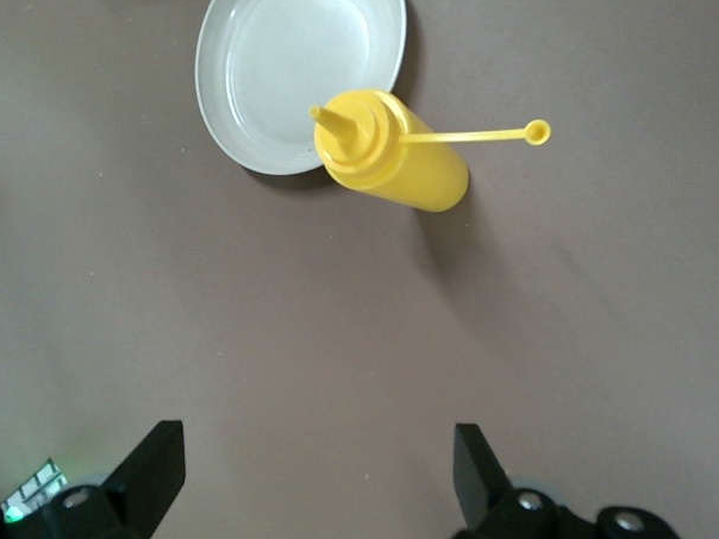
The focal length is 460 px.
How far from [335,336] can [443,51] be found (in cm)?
23.7

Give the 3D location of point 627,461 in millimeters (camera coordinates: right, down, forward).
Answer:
(173, 124, 298)

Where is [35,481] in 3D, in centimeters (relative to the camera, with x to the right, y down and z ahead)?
(-39.1, 25.6, 54.7)

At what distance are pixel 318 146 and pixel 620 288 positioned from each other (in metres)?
0.213

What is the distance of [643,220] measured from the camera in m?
0.289

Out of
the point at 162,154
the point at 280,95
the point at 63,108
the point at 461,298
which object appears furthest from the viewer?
the point at 63,108

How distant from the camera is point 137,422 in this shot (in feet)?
1.599

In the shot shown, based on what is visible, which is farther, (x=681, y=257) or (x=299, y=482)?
(x=299, y=482)

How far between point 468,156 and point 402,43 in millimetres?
93

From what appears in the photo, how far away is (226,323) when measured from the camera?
0.432 m

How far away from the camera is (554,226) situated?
0.310 meters

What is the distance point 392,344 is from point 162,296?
251mm

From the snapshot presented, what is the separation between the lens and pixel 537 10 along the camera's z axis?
0.311 m

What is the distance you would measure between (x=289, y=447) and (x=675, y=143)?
0.369m

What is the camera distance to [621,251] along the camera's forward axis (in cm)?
29.4

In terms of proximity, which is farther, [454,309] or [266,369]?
[266,369]

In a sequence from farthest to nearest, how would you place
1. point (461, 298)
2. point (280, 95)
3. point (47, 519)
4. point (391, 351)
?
point (280, 95) > point (391, 351) > point (461, 298) > point (47, 519)

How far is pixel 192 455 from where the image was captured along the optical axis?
17.95 inches

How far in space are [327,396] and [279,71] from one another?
28.1cm

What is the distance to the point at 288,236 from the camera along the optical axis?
0.402m

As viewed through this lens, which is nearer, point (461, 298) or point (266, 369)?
point (461, 298)

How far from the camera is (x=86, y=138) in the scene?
0.508 m

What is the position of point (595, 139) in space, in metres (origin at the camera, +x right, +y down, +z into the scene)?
(0.154, -0.084, 0.299)
